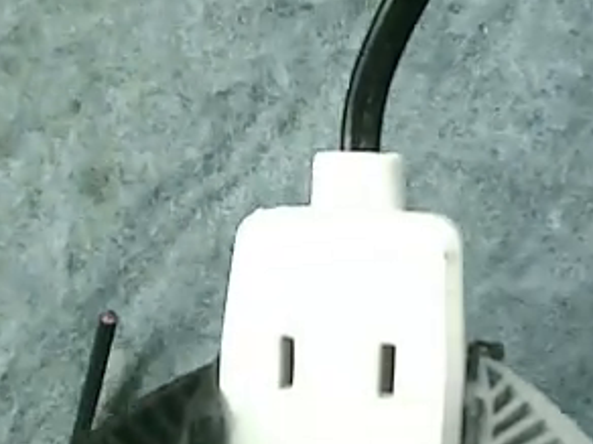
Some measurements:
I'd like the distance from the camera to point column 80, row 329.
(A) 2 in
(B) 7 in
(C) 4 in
B
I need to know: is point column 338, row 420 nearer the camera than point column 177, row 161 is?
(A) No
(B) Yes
B
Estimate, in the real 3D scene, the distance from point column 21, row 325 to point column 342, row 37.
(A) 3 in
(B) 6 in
A
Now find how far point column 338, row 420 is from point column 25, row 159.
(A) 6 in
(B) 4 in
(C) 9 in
B
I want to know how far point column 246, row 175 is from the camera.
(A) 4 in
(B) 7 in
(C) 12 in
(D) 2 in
B
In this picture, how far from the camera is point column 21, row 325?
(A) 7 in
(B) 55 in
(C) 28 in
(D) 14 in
A
